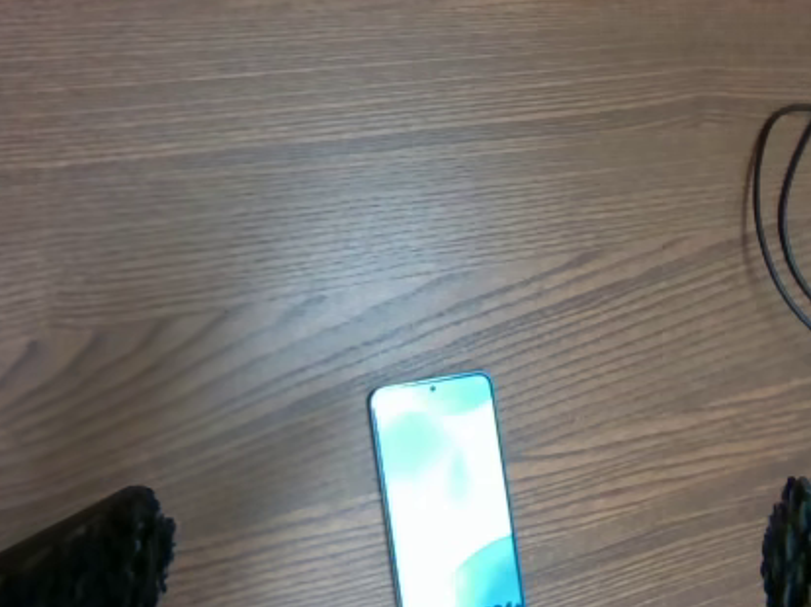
Question: what's the side-to-side gap from the fingers to the phone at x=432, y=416
Measure in cm.
Answer: 2.6 cm left

Question: How far should I advance the hand so its fingertips are level with the phone, in cm?
Answer: 23.9 cm

